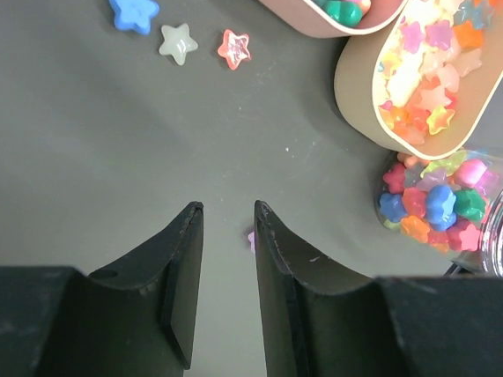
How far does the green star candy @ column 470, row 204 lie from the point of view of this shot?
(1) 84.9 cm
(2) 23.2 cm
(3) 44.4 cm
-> (2)
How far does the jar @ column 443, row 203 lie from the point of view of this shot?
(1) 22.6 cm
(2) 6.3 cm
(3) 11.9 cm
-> (1)
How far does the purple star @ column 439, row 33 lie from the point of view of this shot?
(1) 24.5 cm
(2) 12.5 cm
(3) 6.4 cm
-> (1)
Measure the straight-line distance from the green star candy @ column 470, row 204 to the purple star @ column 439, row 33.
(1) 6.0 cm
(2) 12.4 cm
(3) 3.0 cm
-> (2)
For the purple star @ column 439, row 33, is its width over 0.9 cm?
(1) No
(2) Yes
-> (2)
